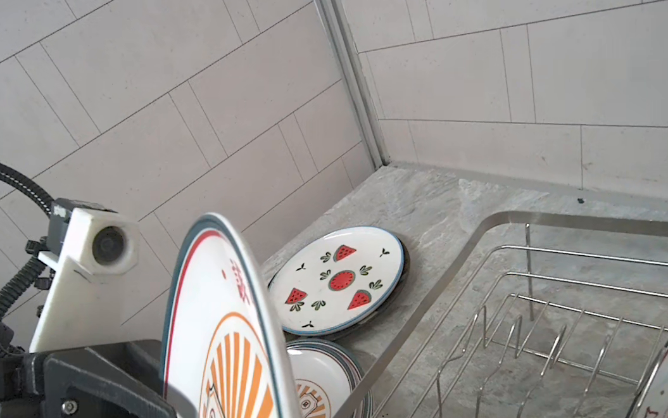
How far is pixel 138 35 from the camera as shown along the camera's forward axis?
671mm

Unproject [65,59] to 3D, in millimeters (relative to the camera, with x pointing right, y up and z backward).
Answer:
(-386, 196, -620)

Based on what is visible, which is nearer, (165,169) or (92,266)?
(92,266)

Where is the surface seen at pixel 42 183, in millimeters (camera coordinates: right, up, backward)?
(-436, 34, -616)

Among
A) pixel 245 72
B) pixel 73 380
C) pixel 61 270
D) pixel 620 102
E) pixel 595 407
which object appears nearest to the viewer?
pixel 73 380

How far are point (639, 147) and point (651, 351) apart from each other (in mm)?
262

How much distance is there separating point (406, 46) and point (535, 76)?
0.222 meters

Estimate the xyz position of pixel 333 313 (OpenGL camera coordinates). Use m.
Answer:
(-0.004, -0.132, -0.550)

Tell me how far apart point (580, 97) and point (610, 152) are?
0.244 ft

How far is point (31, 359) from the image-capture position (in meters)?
0.190

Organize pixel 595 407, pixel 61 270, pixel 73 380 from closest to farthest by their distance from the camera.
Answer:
pixel 73 380 < pixel 61 270 < pixel 595 407

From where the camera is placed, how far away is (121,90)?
666mm

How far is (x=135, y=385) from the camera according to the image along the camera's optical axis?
17.9 cm

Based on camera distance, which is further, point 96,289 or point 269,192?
point 269,192

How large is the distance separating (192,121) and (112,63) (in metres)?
0.138

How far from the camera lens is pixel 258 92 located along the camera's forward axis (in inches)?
31.04

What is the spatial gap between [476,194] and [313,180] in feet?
1.069

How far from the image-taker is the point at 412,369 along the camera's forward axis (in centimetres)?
45.6

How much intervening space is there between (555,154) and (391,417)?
0.425 m

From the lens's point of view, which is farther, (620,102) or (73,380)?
(620,102)

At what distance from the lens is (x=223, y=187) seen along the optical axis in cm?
77.4

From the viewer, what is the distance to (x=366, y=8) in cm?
78.0

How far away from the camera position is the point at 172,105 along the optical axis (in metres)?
0.709
